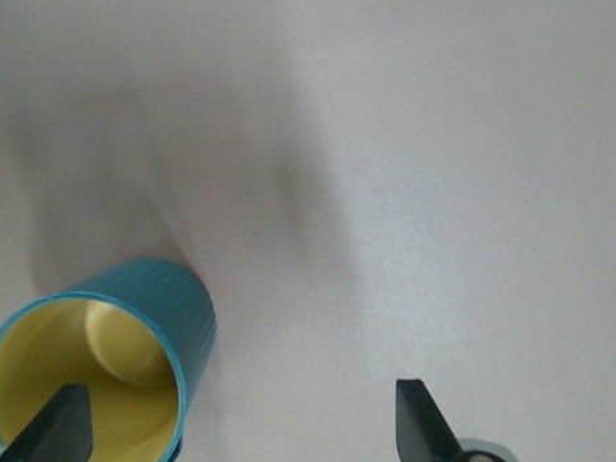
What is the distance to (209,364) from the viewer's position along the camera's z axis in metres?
0.29

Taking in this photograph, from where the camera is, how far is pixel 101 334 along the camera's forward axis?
275 mm

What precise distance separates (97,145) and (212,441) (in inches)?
6.99

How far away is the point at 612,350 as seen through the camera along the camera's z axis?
0.963ft

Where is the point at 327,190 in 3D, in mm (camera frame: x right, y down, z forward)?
(10, -22, 282)

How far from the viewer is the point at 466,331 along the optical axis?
0.955 ft

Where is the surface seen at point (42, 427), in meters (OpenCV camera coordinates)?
(-0.064, 0.047, 0.123)

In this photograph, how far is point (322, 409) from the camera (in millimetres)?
294

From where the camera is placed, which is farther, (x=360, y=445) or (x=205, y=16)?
(x=360, y=445)

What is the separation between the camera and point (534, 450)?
29.9 centimetres

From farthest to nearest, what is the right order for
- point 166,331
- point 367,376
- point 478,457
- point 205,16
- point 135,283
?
point 367,376 → point 205,16 → point 135,283 → point 166,331 → point 478,457

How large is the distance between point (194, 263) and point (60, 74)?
12.8cm

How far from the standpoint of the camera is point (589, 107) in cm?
28.0

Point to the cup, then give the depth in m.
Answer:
(178, 308), 0.232 m

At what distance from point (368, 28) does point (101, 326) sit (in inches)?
8.45

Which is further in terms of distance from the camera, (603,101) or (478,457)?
(603,101)

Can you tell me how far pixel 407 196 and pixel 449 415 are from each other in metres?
0.12

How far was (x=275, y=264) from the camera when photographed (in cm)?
28.5
